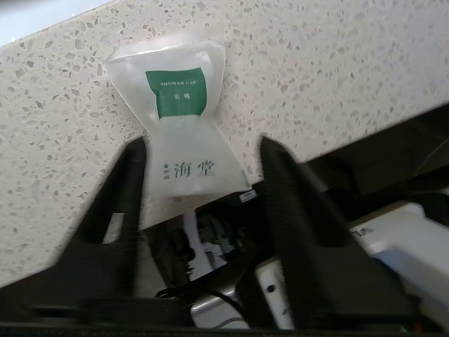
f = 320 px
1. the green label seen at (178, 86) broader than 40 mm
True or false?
false
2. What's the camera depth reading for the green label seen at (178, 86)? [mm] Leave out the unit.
154
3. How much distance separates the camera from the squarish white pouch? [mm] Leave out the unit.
159
